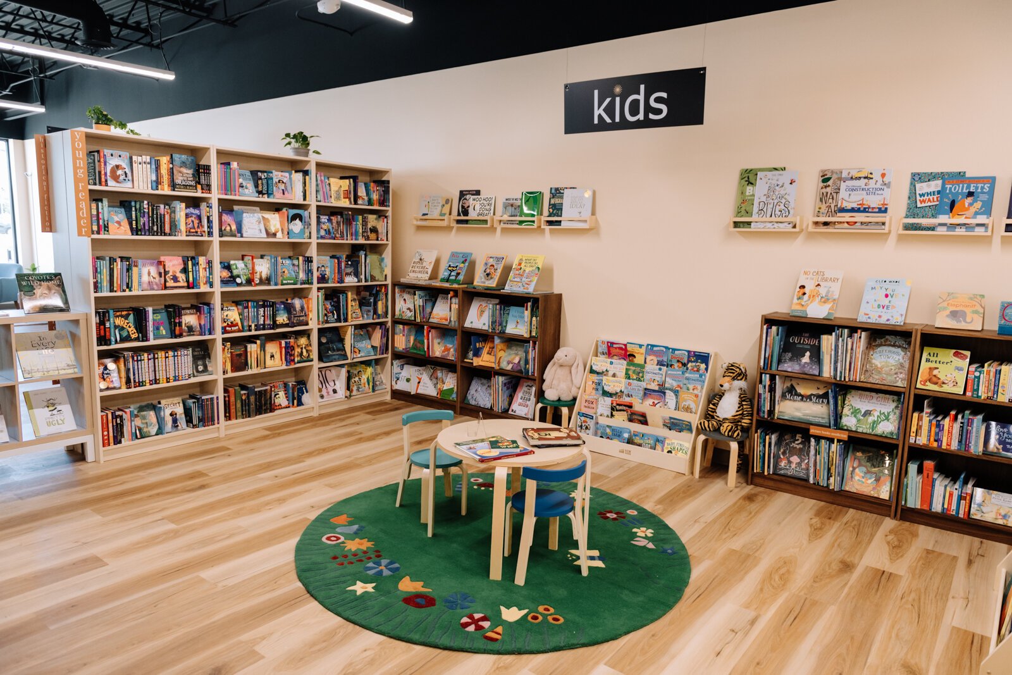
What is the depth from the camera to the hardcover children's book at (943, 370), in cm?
397.9
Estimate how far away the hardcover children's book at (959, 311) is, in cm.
398.2
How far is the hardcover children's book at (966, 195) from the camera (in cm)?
401.6
